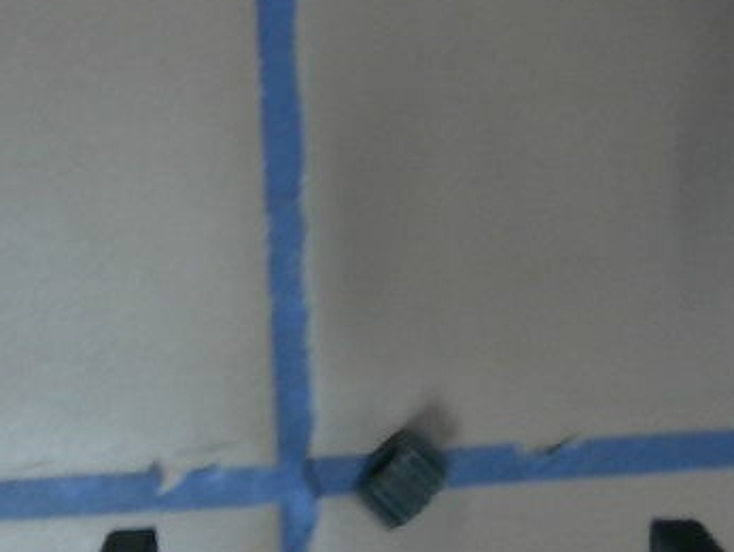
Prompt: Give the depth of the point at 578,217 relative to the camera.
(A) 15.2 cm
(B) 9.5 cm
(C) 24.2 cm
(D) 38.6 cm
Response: C

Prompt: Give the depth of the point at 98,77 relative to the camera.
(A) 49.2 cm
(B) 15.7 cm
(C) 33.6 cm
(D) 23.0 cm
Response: D

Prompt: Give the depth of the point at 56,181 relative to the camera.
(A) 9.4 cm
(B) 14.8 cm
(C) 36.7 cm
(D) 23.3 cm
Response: D

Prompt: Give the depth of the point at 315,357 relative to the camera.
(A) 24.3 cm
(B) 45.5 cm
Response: A

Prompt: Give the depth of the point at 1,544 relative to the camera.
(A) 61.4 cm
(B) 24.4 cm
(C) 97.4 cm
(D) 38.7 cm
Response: B

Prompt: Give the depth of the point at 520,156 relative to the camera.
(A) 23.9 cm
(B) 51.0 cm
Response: A

